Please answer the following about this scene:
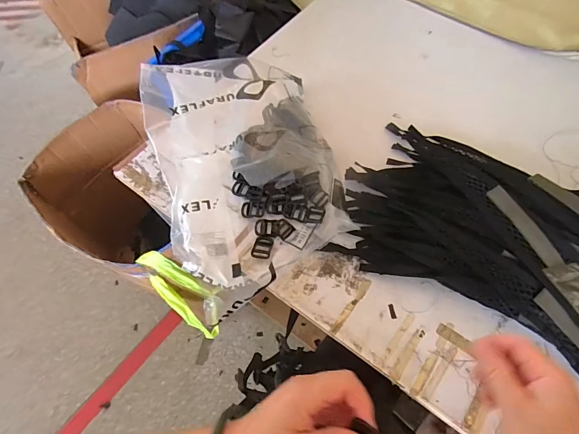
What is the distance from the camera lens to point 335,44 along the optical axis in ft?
2.33

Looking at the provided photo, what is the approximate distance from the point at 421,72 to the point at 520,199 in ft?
1.06

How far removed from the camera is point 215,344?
119.2 centimetres

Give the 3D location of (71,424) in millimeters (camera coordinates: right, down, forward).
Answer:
(-640, 617, 1110)

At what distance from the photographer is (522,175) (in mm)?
460

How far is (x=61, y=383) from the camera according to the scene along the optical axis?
117.7cm

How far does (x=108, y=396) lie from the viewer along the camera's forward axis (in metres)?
1.15

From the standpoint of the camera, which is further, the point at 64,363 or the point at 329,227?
the point at 64,363

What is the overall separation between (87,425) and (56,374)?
0.21m

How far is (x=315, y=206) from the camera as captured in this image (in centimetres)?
52.8

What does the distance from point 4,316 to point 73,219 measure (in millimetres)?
486

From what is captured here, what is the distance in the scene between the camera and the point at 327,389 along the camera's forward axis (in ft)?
0.91

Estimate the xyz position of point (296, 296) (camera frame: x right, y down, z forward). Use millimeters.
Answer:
(12, 107, 473)

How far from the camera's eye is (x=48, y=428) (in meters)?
1.11

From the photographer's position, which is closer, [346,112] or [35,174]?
[346,112]

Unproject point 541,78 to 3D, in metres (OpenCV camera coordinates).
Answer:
(0.444, -0.244, 0.574)

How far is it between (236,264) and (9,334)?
120.8cm

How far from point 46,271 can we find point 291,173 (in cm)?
128.4

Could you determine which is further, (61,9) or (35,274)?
(35,274)

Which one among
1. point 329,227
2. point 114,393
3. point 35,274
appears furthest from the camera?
point 35,274

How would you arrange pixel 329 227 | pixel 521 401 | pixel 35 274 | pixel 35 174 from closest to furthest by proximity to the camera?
pixel 521 401 < pixel 329 227 < pixel 35 174 < pixel 35 274

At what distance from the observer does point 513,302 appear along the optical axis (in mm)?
397

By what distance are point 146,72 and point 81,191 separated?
74.3cm
